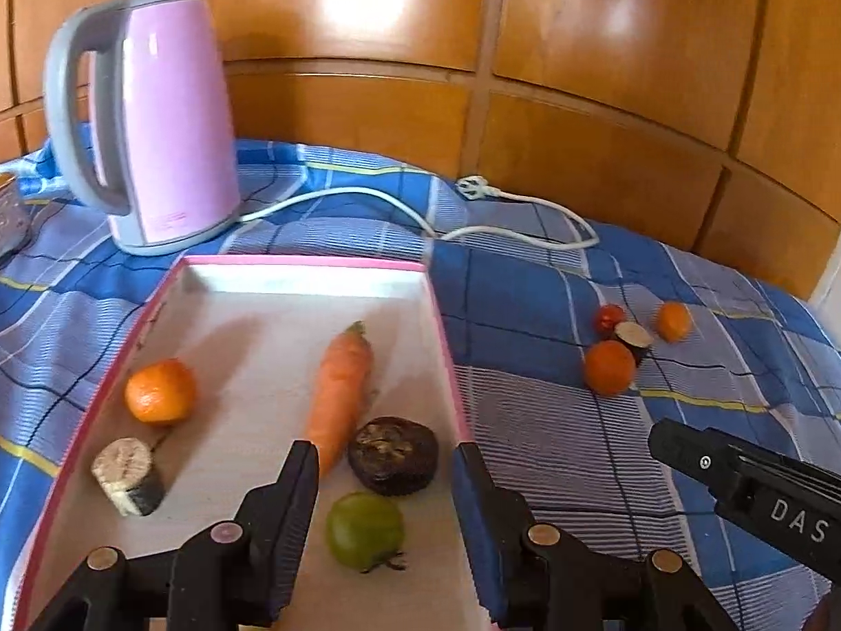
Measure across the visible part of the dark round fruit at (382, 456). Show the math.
Physical span ≈ 4.2 cm
Endpoints: (347, 456), (438, 456)
Span in the image = 438 - 347 = 91 px
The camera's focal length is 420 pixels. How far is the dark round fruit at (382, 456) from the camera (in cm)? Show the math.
Depth = focal length * physical span / span in the image = 420 * 4.2 / 91 = 19.4 cm
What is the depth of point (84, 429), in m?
0.167
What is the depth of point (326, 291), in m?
0.307
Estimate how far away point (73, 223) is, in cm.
39.2
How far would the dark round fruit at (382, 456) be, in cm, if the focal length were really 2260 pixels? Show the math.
Depth = focal length * physical span / span in the image = 2260 * 4.2 / 91 = 104.3 cm
